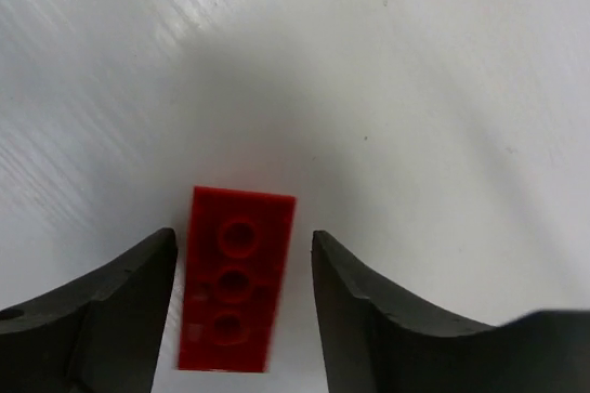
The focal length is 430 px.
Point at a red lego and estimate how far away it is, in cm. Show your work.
Pixel: (240, 231)
Endpoints: (186, 276), (279, 288)
Apparent size = sqrt((279 - 186)^2 + (288 - 276)^2) = 94 px
True size ≈ 3.1 cm
Depth = focal length * true size / apparent size = 430 * 3.1 / 94 = 14.2 cm
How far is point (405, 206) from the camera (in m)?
0.16
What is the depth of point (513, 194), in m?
0.16
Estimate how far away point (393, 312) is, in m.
0.08
